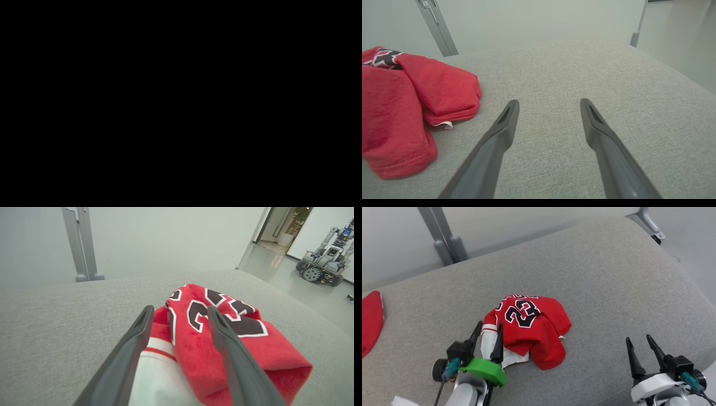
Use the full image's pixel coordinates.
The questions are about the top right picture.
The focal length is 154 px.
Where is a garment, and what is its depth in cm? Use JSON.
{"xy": [385, 104], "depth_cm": 16.1}
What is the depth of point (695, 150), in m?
0.179
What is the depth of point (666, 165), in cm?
16.8
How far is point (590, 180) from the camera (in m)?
0.161
